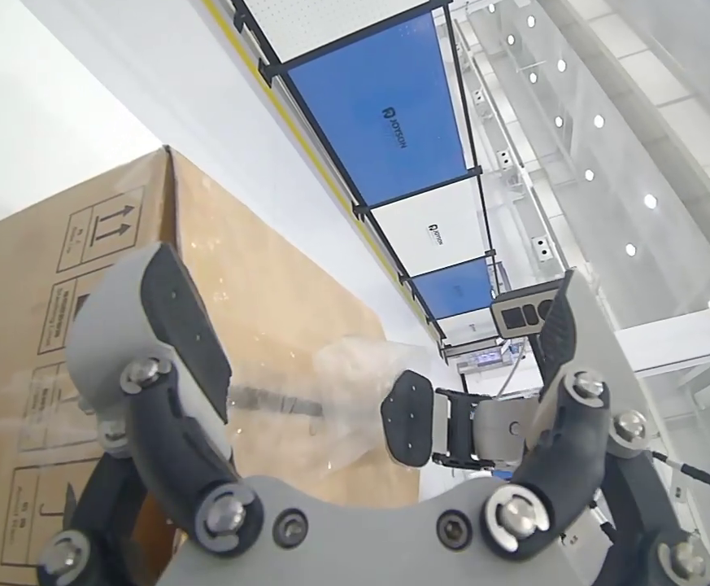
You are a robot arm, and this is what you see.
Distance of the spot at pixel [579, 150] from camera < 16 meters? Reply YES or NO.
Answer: YES
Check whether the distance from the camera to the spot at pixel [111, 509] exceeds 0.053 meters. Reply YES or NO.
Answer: YES
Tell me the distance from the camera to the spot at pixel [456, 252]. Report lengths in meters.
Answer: around 4.3 meters
